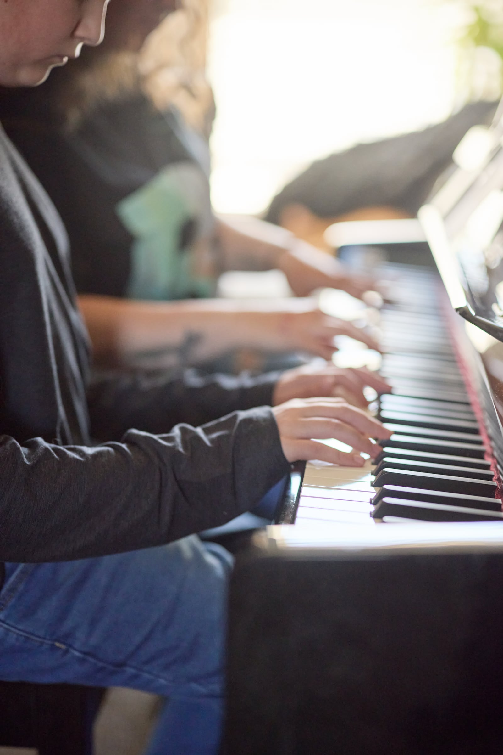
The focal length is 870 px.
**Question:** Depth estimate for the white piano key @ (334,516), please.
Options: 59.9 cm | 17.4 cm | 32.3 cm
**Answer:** 59.9 cm

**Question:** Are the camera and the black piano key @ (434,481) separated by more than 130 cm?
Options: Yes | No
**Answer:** No

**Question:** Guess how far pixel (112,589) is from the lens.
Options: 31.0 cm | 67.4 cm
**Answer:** 67.4 cm

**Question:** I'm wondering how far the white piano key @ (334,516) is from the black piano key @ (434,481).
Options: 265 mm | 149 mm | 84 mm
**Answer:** 84 mm

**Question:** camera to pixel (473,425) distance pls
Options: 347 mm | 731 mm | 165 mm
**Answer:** 731 mm

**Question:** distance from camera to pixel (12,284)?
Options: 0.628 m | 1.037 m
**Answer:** 0.628 m

